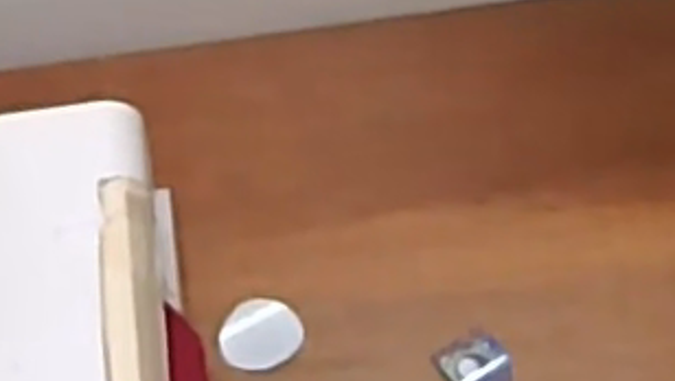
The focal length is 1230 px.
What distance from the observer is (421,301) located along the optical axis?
96.1 cm

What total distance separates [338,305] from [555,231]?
0.184 m

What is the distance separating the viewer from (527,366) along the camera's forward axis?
0.918 meters

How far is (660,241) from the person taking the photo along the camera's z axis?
0.970 meters

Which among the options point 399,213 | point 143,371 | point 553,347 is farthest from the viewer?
point 399,213

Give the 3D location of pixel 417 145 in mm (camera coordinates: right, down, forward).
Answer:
(69, -39, 1065)

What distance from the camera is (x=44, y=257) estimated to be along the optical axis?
2.601ft

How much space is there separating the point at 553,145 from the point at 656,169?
8.6cm

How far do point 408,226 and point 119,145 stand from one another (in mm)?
272

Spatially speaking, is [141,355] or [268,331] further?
[268,331]

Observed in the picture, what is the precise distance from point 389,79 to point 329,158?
104mm

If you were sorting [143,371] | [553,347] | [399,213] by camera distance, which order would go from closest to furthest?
[143,371]
[553,347]
[399,213]

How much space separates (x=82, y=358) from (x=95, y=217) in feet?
0.343

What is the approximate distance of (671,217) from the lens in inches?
38.84

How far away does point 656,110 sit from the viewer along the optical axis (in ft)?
3.430

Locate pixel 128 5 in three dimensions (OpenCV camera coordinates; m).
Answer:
(-0.198, -0.175, 1.171)

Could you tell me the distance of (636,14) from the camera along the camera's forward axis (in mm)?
1109

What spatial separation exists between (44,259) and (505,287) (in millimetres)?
363

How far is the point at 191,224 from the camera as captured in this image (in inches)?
40.60

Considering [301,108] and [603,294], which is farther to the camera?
[301,108]

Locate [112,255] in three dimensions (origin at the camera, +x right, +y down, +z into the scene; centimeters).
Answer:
(-14.5, 4.2, 78.6)

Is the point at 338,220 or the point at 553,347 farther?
the point at 338,220

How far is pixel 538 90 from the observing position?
1069mm
